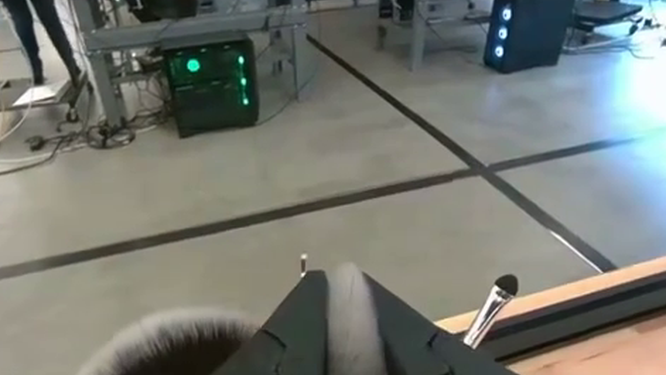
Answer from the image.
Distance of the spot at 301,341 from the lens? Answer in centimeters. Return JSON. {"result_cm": 6.9}
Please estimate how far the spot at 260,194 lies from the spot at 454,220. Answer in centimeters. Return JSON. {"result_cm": 82.7}
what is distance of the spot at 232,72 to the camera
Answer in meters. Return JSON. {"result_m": 2.533}
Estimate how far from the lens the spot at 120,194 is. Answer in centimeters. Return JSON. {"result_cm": 204.6}
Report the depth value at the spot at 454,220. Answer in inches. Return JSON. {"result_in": 73.1}
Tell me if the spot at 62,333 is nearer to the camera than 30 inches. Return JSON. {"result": false}
